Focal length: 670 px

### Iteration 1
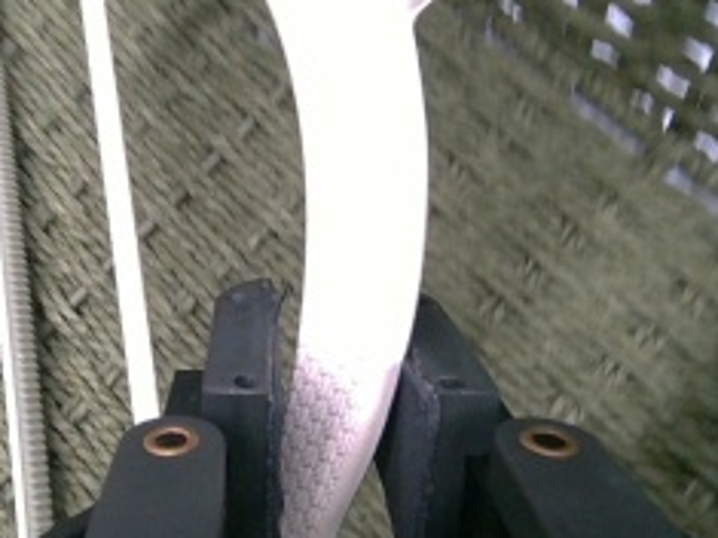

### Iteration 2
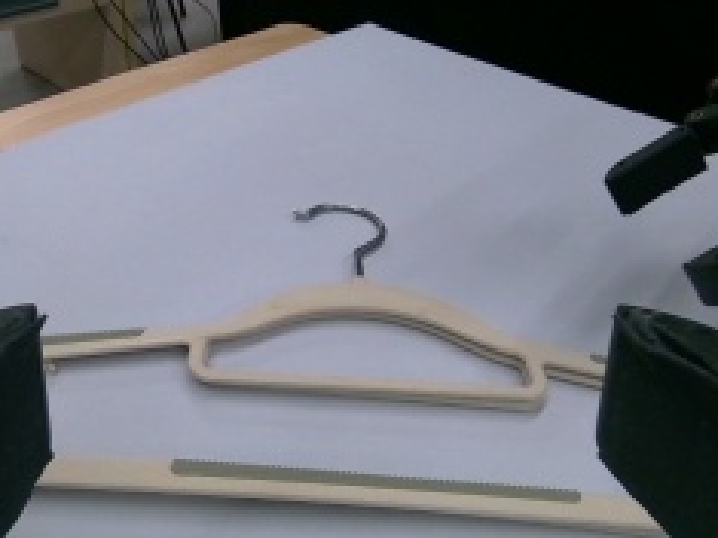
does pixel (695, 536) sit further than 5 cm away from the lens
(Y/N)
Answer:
Y
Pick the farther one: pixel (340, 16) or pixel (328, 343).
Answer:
pixel (340, 16)
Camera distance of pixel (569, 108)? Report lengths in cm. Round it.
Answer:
roughly 55 cm
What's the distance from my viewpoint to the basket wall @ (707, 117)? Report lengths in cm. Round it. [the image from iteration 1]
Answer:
roughly 15 cm
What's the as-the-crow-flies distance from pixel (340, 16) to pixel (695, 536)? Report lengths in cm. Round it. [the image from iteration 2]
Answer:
roughly 135 cm
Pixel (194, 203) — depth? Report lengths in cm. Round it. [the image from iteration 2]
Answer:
roughly 39 cm
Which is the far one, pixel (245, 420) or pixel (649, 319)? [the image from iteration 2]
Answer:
pixel (245, 420)
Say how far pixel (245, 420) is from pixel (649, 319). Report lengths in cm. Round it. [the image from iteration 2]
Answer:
roughly 20 cm
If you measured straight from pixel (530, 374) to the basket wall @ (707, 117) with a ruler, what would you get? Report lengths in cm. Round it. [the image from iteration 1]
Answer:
roughly 6 cm
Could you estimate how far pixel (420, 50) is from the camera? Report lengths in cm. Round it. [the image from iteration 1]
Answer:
roughly 18 cm
